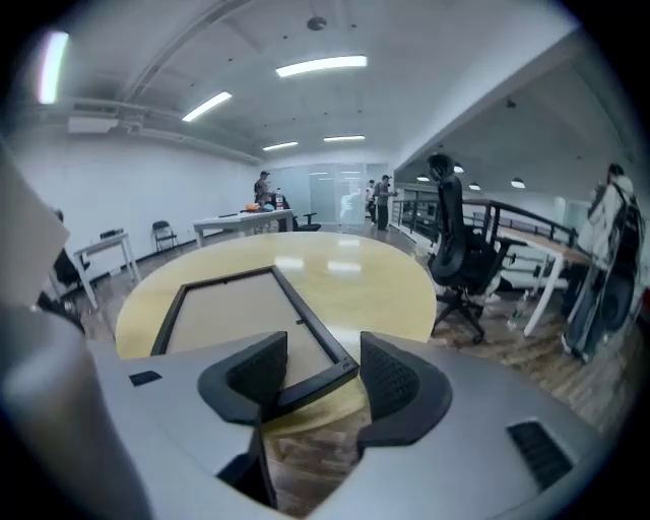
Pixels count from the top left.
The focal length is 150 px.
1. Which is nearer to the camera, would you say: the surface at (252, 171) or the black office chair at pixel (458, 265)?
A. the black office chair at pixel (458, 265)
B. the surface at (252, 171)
A.
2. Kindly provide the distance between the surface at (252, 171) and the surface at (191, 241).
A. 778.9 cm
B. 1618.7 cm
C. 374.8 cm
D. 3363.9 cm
C.
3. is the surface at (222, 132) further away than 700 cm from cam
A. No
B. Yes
A.
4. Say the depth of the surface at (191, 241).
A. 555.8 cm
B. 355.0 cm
B.
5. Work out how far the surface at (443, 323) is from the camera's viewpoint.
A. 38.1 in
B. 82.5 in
A.
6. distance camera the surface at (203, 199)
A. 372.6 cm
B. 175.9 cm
A.
